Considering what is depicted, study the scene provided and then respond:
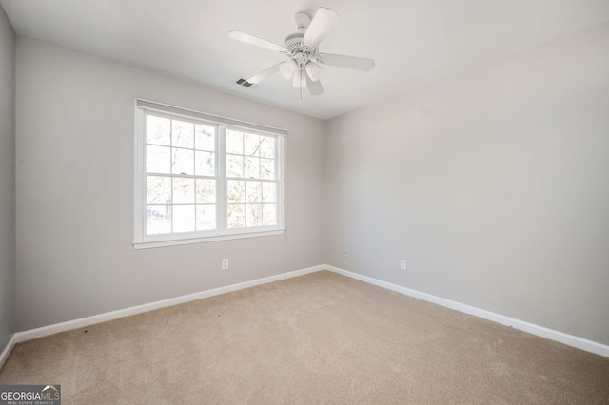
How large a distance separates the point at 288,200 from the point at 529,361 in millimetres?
3087

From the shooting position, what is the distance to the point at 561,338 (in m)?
2.17

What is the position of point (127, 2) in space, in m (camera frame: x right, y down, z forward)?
(-1.26, -1.42, 1.81)

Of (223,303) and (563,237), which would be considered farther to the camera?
(223,303)

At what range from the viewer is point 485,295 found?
2.62 m

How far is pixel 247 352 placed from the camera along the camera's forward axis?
2.03m

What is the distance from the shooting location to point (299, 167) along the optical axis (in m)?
4.11

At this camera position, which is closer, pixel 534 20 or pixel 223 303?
pixel 534 20

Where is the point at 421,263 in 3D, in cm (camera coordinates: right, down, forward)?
(144, 76, 314)

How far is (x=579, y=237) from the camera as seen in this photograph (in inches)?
83.6

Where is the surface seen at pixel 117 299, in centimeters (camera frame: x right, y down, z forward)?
(-189, 99, 258)

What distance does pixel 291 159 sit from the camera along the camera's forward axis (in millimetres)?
4004

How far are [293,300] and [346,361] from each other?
1.22 meters

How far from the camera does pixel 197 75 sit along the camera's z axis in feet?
9.40

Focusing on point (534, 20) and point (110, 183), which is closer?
point (534, 20)

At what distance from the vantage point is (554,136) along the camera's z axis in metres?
2.23

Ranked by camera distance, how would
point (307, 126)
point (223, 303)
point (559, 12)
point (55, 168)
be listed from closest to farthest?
point (559, 12) → point (55, 168) → point (223, 303) → point (307, 126)

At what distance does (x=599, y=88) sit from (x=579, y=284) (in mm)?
1596

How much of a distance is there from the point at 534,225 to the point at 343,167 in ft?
8.05

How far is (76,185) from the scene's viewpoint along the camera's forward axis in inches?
94.1

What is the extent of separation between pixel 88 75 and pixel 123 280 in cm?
204

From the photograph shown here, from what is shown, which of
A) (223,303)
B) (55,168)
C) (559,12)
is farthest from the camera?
(223,303)

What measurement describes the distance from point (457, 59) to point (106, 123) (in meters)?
3.52
